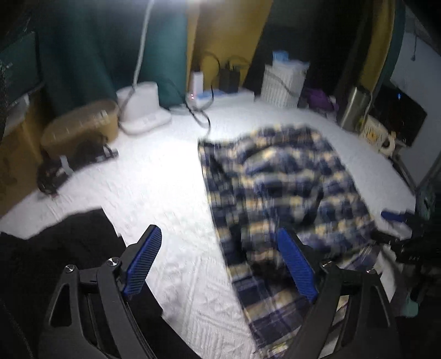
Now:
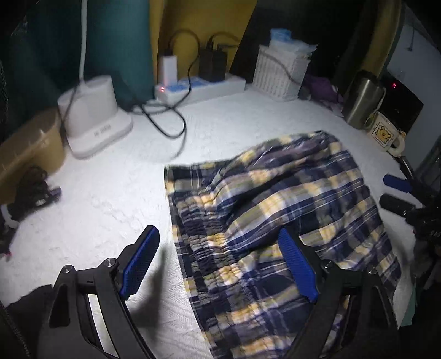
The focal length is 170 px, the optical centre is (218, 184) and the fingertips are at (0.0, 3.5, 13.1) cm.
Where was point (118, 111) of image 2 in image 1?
[160, 108]
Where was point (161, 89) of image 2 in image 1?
[191, 96]
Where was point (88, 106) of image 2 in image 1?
[140, 101]
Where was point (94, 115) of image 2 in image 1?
[144, 108]
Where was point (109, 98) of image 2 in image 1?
[155, 97]
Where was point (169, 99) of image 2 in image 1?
[197, 103]
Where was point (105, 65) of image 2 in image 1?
[151, 75]
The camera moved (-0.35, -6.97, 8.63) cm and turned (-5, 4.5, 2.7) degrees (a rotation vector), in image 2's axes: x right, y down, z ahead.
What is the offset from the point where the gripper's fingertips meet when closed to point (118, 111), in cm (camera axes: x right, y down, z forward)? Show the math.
In image 1: (160, 108)
Lens distortion: too large to triangulate
Estimated depth ≈ 21.3 cm
Right of the camera ≈ -15.6 cm
Down from the camera ≈ -11.3 cm
From the fingertips = (right, down, depth) − fingertips = (-15.6, -11.3, 21.3) − (0.0, 3.5, 13.1) = (-15.6, -14.8, 8.2) cm
Would closing now pinch that exact spot? no
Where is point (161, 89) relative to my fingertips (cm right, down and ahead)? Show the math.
In image 1: (191, 96)
Lens distortion: too large to triangulate
Estimated depth ≈ 24.3 cm
Right of the camera ≈ -9.6 cm
Down from the camera ≈ -16.0 cm
From the fingertips = (right, down, depth) − fingertips = (-9.6, -16.0, 24.3) − (0.0, 3.5, 13.1) = (-9.6, -19.5, 11.2) cm
Would closing now pinch that exact spot? no
